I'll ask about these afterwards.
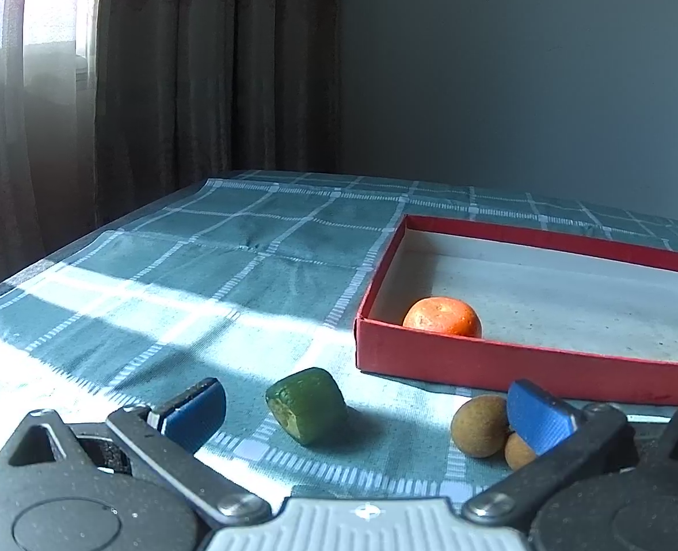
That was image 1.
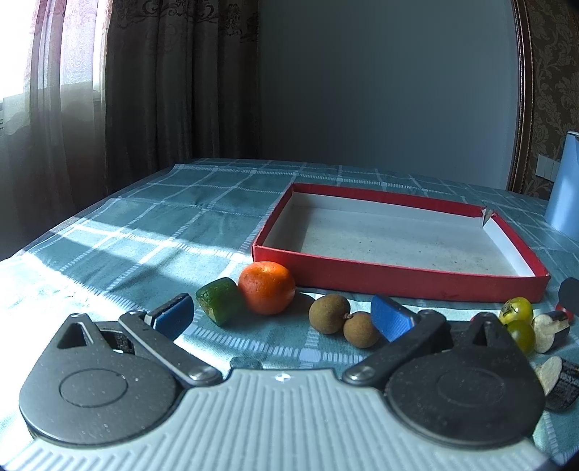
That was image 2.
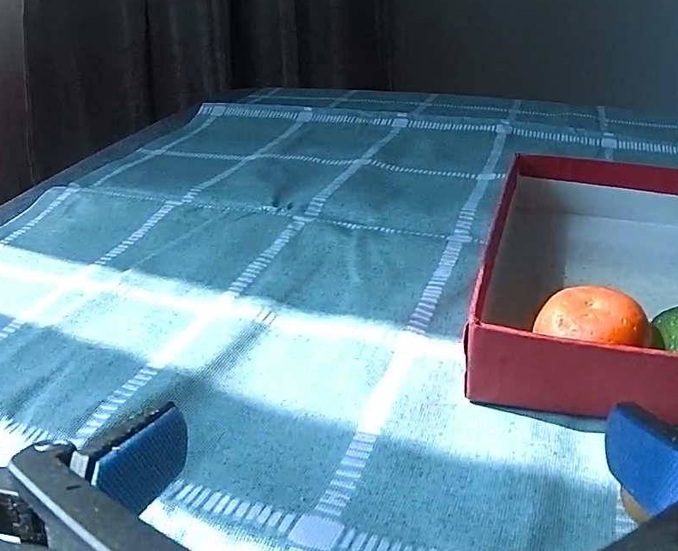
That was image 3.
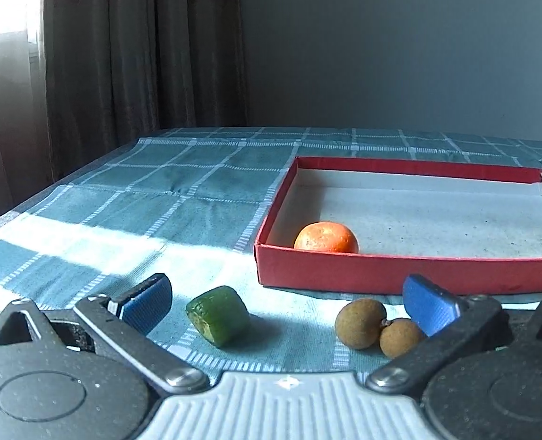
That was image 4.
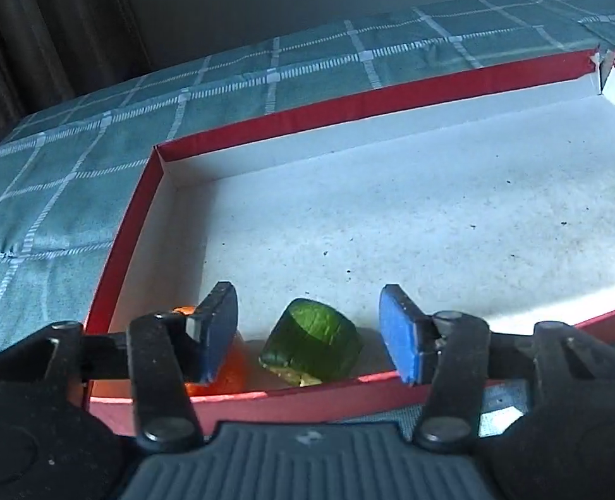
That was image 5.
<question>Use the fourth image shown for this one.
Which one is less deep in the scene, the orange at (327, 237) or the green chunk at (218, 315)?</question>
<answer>The green chunk</answer>
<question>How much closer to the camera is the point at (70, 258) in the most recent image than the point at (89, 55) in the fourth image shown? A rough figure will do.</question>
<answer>19 inches</answer>
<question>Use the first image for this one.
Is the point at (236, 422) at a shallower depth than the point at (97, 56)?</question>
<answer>Yes</answer>
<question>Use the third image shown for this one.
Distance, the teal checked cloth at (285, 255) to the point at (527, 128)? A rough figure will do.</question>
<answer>11 inches</answer>
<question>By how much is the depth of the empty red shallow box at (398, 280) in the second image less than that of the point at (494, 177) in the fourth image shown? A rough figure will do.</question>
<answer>6 inches</answer>
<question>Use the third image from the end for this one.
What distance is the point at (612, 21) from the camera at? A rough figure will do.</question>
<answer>42 inches</answer>
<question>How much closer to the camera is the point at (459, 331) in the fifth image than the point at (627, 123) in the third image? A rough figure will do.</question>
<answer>18 inches</answer>
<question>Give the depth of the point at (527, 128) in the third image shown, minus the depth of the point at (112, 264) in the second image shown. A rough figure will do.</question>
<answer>11 inches</answer>
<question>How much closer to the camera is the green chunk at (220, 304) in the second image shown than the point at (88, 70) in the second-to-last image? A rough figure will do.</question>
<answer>23 inches</answer>
